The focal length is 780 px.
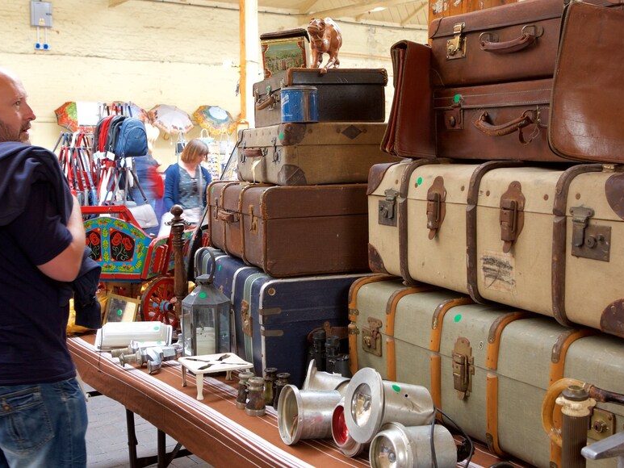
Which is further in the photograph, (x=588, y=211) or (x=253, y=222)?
(x=253, y=222)

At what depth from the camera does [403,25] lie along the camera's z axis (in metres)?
18.4

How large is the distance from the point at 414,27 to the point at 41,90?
9.21 m

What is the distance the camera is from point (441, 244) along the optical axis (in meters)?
2.52

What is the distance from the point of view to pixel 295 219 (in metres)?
3.13

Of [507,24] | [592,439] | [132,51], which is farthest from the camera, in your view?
[132,51]

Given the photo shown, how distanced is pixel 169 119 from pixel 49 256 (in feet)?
42.2

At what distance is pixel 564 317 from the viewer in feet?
6.75

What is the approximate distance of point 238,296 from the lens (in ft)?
10.9

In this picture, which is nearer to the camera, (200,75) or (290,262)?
(290,262)

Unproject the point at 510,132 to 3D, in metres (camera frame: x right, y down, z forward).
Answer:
(0.61, -0.31, 2.39)

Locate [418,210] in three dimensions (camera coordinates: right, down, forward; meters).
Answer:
(0.36, -0.08, 2.62)

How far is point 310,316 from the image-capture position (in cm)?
305

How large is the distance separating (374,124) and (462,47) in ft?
2.61

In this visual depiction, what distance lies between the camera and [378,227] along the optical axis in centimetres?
285

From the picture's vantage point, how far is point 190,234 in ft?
14.4

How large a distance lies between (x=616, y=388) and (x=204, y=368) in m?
1.63

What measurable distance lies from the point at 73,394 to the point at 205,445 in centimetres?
67

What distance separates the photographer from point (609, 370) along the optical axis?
1.86 meters

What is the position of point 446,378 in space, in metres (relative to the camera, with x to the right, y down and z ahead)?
(0.42, 0.45, 2.42)

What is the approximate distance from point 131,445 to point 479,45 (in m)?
2.80

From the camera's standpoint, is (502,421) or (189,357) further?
(189,357)

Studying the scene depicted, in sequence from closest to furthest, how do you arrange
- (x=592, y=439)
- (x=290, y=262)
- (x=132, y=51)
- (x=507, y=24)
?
(x=592, y=439) → (x=507, y=24) → (x=290, y=262) → (x=132, y=51)
